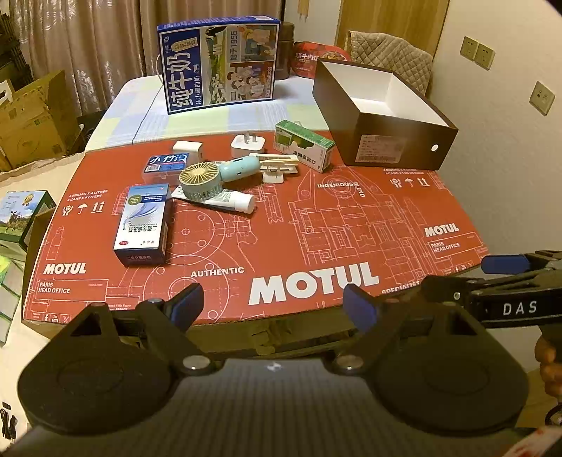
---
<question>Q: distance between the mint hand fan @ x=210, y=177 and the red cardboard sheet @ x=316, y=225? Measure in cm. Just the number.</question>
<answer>17.0</answer>
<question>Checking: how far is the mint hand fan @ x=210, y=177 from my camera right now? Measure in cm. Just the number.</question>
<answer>36.9</answer>
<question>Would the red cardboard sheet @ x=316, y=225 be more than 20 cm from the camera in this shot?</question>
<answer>Yes</answer>
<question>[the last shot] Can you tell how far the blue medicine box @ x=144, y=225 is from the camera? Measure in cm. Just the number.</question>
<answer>31.4</answer>
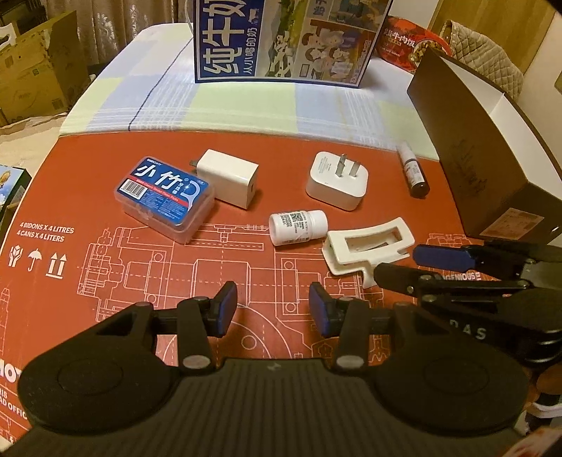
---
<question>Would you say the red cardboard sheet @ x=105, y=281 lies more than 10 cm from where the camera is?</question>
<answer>Yes</answer>
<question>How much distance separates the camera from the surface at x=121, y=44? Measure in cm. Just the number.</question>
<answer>111.2</answer>
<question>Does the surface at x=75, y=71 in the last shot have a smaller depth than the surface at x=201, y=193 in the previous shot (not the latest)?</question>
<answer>No</answer>
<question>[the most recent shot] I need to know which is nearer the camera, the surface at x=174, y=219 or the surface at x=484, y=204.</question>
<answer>surface at x=174, y=219</answer>
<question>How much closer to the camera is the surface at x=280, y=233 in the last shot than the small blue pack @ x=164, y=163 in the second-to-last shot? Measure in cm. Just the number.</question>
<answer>19.6</answer>
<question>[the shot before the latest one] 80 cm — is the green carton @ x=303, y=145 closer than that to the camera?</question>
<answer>Yes</answer>
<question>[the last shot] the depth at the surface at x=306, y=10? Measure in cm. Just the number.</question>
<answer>26.7</answer>
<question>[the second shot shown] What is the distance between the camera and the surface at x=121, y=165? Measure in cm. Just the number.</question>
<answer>25.7</answer>
